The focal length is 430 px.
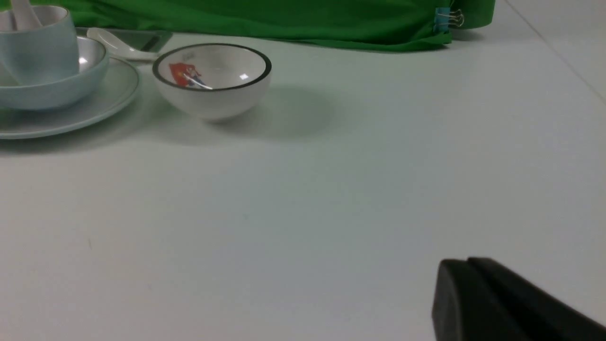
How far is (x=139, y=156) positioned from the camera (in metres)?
0.374

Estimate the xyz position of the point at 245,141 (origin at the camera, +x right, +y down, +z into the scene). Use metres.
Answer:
(-0.054, -0.031, 0.403)

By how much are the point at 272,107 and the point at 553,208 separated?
277 millimetres

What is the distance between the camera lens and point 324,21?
1.984 feet

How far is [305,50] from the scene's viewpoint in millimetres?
578

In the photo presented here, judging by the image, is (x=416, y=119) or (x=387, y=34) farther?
(x=387, y=34)

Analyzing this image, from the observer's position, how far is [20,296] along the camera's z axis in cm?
26.1

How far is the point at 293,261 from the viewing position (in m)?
0.295

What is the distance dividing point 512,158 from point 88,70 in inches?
15.84

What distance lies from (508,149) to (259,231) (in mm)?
265

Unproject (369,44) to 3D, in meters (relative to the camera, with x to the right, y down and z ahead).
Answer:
(0.092, -0.178, 0.591)

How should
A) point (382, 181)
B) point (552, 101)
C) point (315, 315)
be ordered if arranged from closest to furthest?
point (315, 315) < point (382, 181) < point (552, 101)

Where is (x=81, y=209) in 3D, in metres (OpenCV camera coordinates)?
(-0.165, 0.026, 0.320)

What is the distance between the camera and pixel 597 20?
2.519ft

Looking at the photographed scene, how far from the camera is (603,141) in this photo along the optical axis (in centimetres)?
44.8

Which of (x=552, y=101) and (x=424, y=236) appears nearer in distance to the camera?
(x=424, y=236)

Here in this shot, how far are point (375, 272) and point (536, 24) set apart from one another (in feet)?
2.092

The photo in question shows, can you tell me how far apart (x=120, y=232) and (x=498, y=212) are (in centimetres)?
29.1

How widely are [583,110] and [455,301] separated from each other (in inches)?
19.79

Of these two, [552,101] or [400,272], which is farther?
[552,101]

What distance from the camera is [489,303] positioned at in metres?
0.093

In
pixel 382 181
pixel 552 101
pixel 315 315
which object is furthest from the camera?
pixel 552 101

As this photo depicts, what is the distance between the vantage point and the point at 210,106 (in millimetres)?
378
